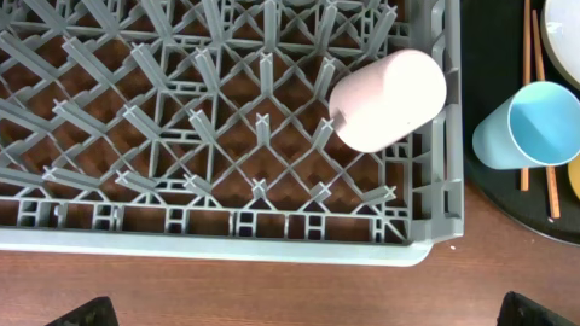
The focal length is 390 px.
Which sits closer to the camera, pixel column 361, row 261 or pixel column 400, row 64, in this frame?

That's pixel column 400, row 64.

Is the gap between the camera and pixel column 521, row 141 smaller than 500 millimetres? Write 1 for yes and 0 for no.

1

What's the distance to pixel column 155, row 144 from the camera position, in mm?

Depth: 383 millimetres.

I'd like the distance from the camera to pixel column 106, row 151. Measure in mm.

391 millimetres.

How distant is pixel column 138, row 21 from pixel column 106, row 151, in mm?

About 138 millimetres, straight-line.

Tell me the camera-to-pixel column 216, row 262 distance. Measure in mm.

Roughly 387 millimetres from the viewpoint.

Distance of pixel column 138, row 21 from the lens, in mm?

Estimated at 414 millimetres.

